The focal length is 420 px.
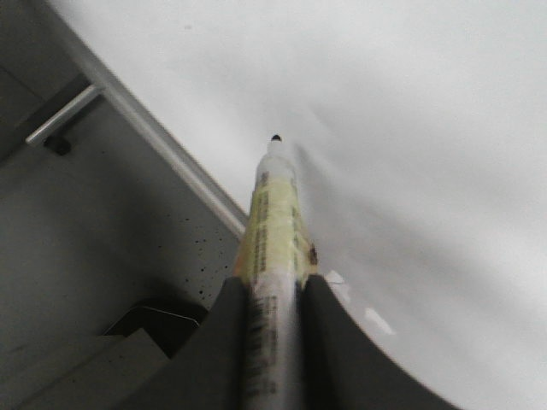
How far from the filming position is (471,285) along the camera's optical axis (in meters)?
0.191

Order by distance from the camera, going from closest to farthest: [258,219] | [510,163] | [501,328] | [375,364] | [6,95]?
[375,364]
[258,219]
[510,163]
[501,328]
[6,95]

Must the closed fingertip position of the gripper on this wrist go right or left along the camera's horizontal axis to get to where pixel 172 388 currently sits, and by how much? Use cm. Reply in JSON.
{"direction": "left", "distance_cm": 1.7}

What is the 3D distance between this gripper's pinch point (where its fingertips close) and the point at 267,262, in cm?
1.4

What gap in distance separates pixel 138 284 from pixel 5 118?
1.913 ft

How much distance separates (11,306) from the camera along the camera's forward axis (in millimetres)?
1150

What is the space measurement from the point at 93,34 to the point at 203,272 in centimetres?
89.0

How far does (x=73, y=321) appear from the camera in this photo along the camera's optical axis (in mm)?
1124

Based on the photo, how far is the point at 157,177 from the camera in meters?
1.203

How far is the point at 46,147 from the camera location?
1250 millimetres

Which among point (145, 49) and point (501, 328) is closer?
point (501, 328)

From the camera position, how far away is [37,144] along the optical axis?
121.7cm

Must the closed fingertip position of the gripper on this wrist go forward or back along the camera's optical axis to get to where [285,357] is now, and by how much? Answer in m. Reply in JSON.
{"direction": "back", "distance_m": 0.027}

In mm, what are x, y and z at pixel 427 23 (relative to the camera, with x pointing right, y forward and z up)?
(58, 163, 67)

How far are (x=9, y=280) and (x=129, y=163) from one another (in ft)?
1.492

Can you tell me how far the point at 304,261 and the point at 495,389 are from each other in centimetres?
14.6

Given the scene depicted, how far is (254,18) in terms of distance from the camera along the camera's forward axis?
20.9 centimetres

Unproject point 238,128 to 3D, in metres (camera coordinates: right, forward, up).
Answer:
(-0.022, 0.241, 0.039)

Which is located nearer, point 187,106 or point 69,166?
point 187,106

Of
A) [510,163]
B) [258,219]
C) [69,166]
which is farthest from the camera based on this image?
[69,166]

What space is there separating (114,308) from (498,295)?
3.630ft

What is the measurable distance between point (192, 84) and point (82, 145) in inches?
44.30

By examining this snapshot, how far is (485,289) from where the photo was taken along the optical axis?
0.188 meters

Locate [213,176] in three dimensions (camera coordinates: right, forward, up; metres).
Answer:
(-0.041, 0.271, 0.013)

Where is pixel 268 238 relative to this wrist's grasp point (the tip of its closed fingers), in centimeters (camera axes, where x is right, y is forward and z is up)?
(-0.3, 0.5, 1.9)

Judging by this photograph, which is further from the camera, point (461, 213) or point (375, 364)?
point (461, 213)

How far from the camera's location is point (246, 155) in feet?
0.804
